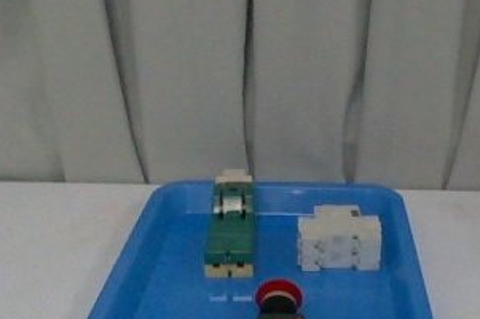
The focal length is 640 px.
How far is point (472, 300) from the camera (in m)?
0.570
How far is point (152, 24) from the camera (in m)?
0.638
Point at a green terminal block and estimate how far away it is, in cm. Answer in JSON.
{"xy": [233, 216], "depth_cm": 62.1}
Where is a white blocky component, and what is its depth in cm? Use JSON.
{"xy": [338, 238], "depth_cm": 58.6}
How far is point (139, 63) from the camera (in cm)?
66.0
